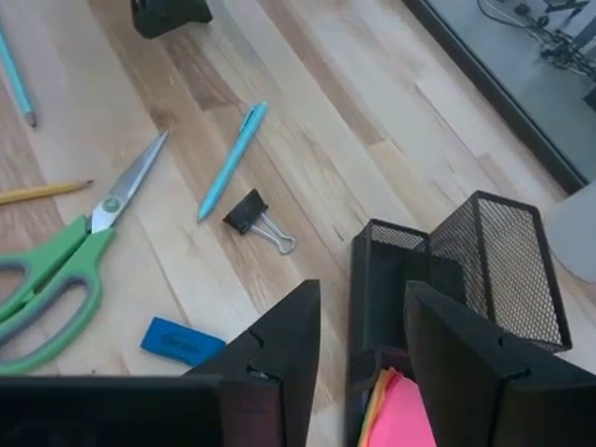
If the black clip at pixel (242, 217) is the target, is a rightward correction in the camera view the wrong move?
yes
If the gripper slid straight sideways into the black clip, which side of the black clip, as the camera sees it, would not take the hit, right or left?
left
